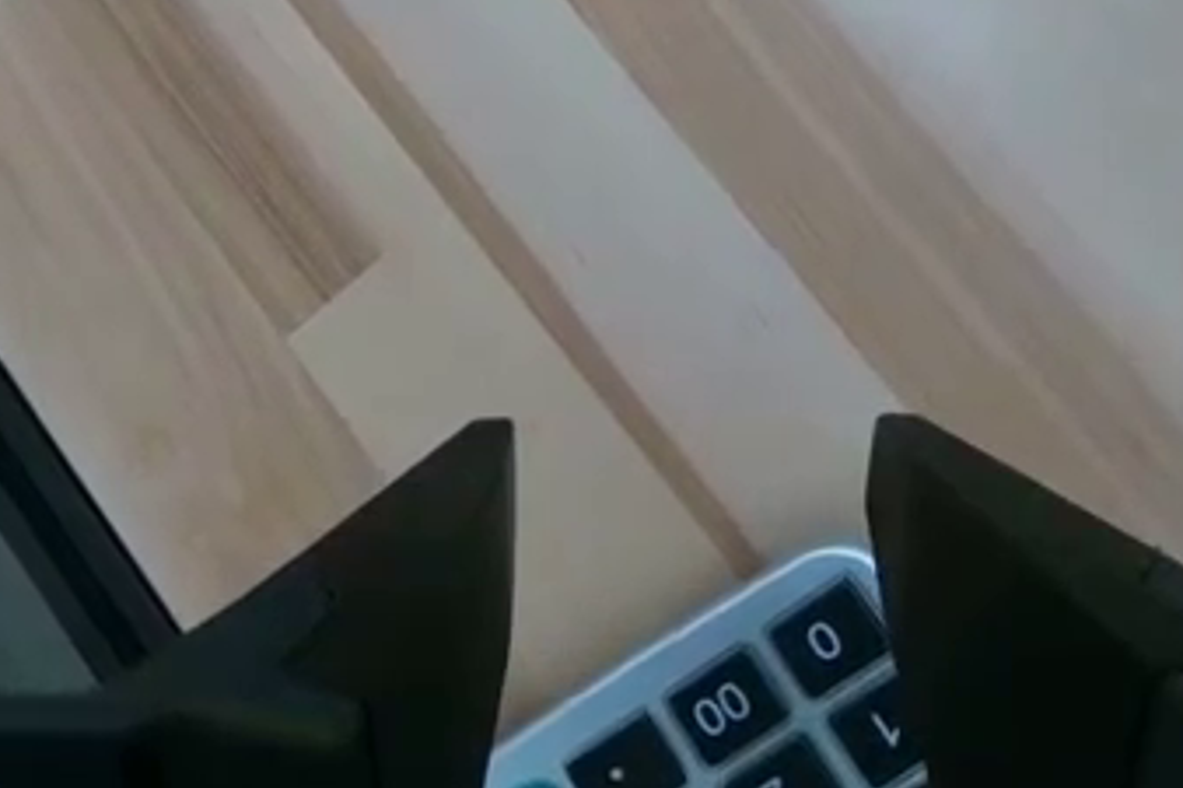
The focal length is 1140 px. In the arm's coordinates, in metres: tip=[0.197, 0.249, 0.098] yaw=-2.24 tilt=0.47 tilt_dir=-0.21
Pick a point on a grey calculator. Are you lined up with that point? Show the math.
Grey calculator: at (722, 754)
Spot straight below the gripper: (755, 400)
Gap right in the picture ≈ -0.005 m
Gap up in the picture ≈ -0.059 m
Picture right, in the arm's axes = (cos(yaw), sin(yaw)) = (cos(-2.24), sin(-2.24)) = (-0.620, -0.784)
Picture up, in the arm's axes = (-sin(yaw), cos(yaw)) = (0.784, -0.620)
Move = gap right × picture right + gap up × picture up = -0.005 × (-0.620, -0.784) + (-0.059) × (0.784, -0.620) = (-0.043, 0.040) m
Goal = tip + move = (0.197, 0.249) + (-0.043, 0.040) = (0.154, 0.289) m
Length of the move = √((-0.043)² + 0.040²) = 0.059 m
Lined up (within 0.02 m)? 0.059 ≥ 0.02, so no
